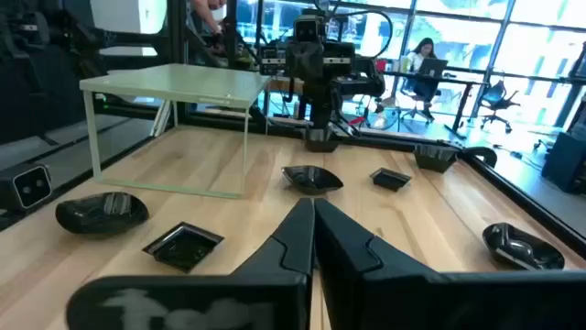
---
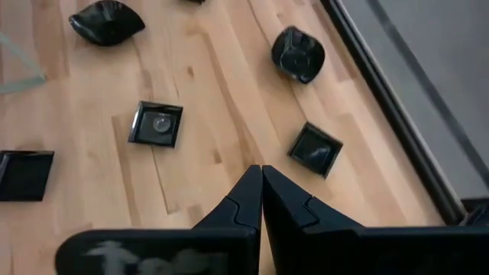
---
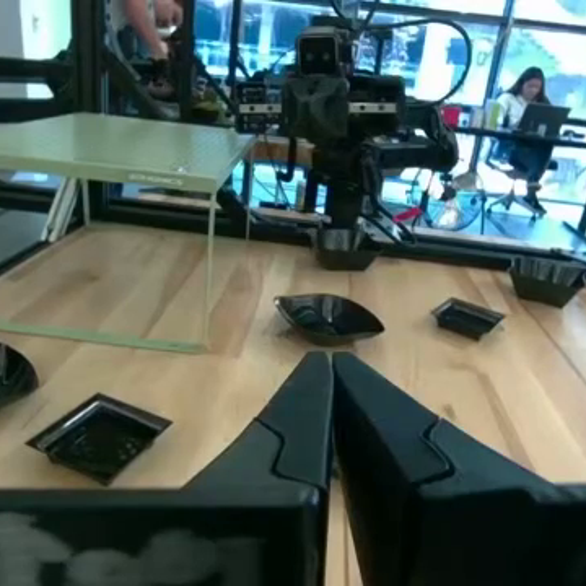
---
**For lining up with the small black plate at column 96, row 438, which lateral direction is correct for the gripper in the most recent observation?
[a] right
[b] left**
b

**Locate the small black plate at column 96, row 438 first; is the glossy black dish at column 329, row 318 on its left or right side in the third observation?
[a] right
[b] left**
a

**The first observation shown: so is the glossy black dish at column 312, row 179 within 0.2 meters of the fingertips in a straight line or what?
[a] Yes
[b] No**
b

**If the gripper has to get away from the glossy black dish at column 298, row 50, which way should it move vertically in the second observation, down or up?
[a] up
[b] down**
b

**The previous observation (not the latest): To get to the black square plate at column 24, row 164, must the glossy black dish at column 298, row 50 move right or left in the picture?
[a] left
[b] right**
a

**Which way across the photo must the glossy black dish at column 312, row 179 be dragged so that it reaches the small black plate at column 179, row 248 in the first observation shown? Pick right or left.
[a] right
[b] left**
b

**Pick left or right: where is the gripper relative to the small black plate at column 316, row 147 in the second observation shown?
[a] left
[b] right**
a

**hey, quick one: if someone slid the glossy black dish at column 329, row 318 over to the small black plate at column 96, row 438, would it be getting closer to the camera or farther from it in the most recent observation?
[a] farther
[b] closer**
b

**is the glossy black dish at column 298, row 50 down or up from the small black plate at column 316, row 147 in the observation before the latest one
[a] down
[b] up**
b

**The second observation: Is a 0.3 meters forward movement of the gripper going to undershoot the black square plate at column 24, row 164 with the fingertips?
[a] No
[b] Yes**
a

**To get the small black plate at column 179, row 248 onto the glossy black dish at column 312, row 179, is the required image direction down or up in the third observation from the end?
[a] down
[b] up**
b

